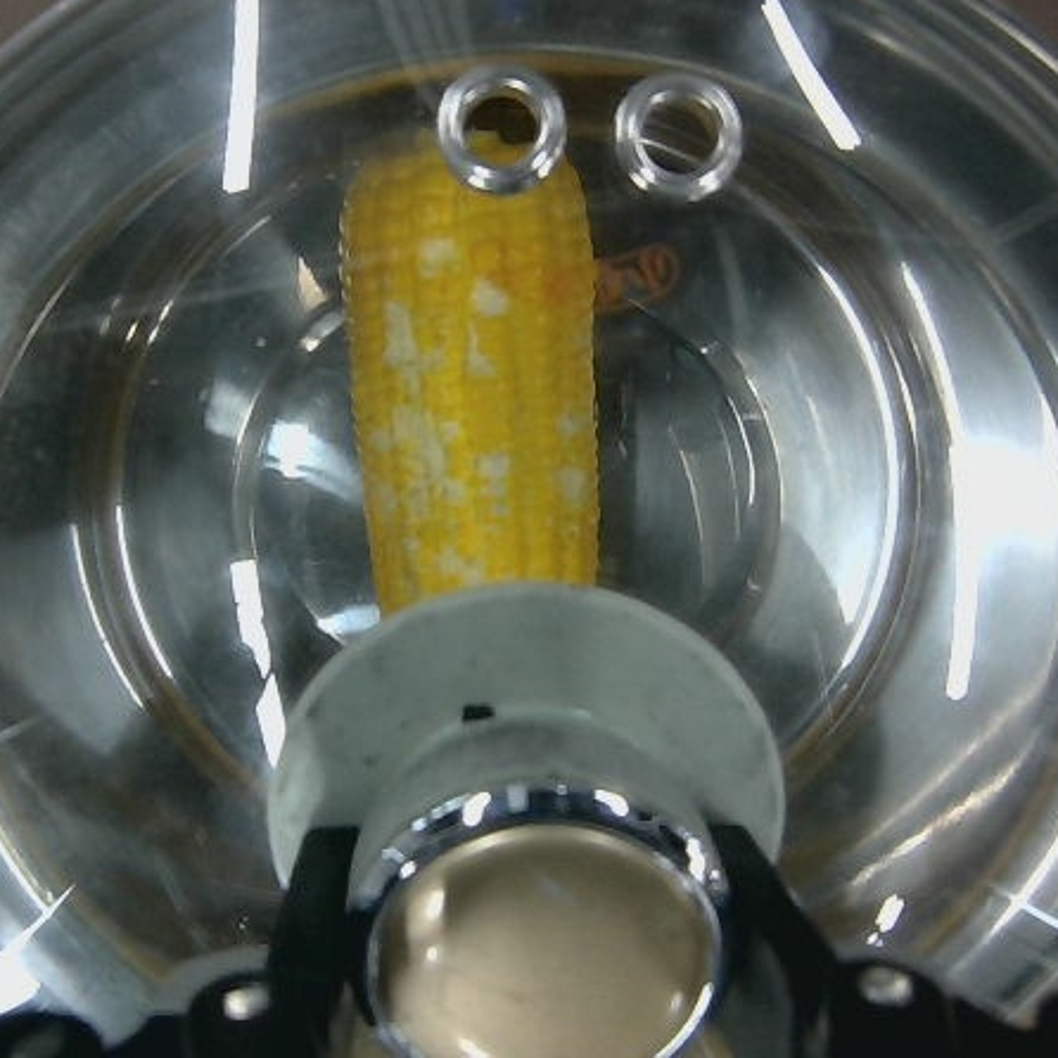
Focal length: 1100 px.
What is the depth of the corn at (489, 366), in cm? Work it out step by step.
Actual size ≈ 4.7 cm
Edges: (354, 378), (590, 358)
Apparent size = √((590 - 354)² + (378 - 358)²) = 237 px
Depth = focal length × actual size / apparent size = 1100 × 4.7 / 237 = 21.8 cm
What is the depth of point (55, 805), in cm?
21.9
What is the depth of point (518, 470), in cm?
21.4
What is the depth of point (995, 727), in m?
0.225
